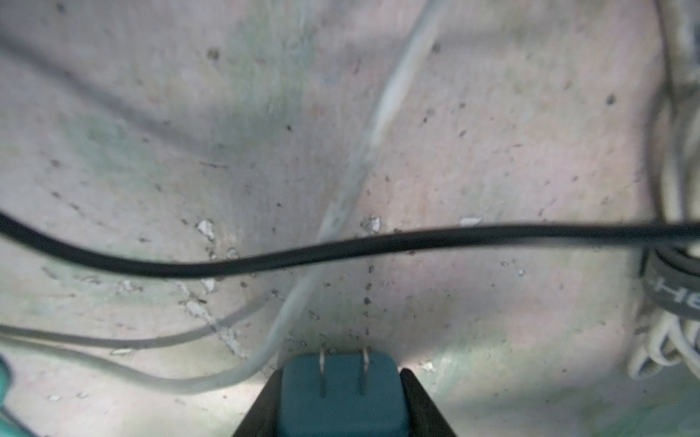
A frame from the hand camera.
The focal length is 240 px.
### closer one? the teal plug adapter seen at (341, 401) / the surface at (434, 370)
Should be the teal plug adapter seen at (341, 401).

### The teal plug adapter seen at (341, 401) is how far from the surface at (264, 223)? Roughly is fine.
Roughly 54 mm in a straight line.

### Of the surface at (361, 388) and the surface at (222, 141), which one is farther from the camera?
The surface at (361, 388) is further away.

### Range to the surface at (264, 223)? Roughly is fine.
Depth: 66 mm.

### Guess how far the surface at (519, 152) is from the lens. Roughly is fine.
Maybe 65 mm.

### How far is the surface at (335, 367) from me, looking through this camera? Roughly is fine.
It's roughly 83 mm from the lens.

